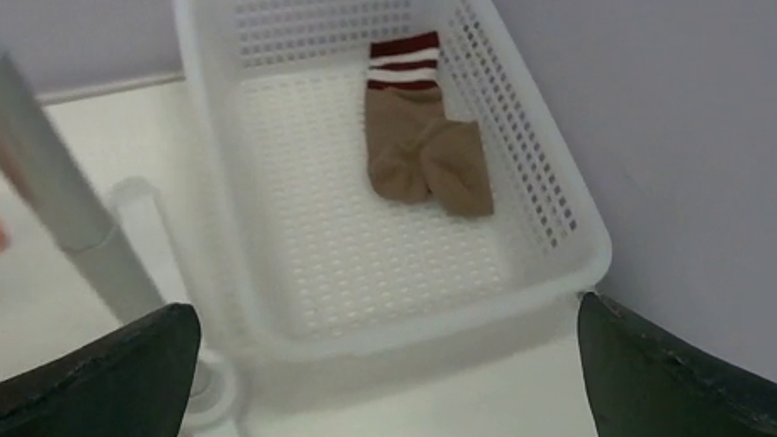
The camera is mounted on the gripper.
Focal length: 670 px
### How far is the white basket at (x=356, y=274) from me, looking through this camera?
54.6 cm

### Identify whether the white basket is left or right of the gripper in the image.
Left

